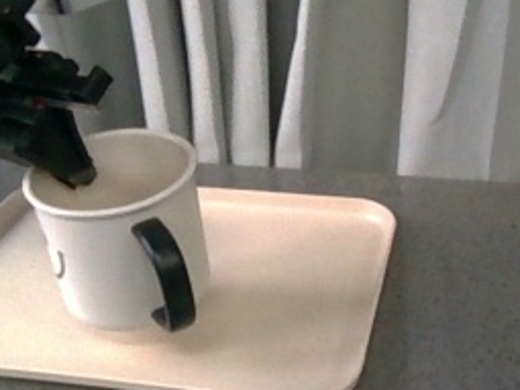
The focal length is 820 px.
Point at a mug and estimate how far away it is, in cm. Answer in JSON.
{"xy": [127, 237], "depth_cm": 42.6}
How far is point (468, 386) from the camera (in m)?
0.46
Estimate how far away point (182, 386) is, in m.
0.46
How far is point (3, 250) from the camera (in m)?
0.59
